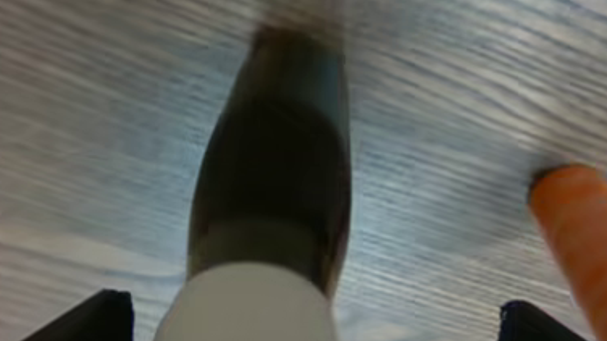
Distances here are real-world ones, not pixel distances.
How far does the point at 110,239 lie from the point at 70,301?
1.61 inches

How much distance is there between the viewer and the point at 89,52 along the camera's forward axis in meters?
0.16

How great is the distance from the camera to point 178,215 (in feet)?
0.64

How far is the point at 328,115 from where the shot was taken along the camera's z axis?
121 mm

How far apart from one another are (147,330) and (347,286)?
0.09 meters

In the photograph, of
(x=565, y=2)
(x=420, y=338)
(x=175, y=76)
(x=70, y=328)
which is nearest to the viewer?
(x=70, y=328)

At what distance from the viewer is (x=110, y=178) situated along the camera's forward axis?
188 mm

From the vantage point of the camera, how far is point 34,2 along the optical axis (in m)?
0.16

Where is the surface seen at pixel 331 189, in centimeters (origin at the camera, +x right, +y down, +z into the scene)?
(0.6, 0.4, 10.5)

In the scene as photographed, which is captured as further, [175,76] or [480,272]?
[480,272]

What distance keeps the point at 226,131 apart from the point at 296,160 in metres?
0.02

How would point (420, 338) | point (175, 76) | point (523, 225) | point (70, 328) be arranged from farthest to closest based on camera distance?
1. point (420, 338)
2. point (523, 225)
3. point (175, 76)
4. point (70, 328)

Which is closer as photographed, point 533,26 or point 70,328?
point 70,328

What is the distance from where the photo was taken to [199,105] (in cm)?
17.1

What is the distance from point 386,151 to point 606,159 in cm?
7.3

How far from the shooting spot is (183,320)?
74 mm

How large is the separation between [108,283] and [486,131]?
0.16 meters

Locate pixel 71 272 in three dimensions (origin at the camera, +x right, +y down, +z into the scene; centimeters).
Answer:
(-9.2, 4.0, 21.4)

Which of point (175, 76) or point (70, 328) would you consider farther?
point (175, 76)

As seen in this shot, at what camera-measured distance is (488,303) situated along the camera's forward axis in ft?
0.68

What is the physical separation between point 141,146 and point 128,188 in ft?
0.06

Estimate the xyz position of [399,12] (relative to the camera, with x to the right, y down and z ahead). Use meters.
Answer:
(0.028, -0.046, 0.150)

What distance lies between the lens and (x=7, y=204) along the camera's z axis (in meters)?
0.20
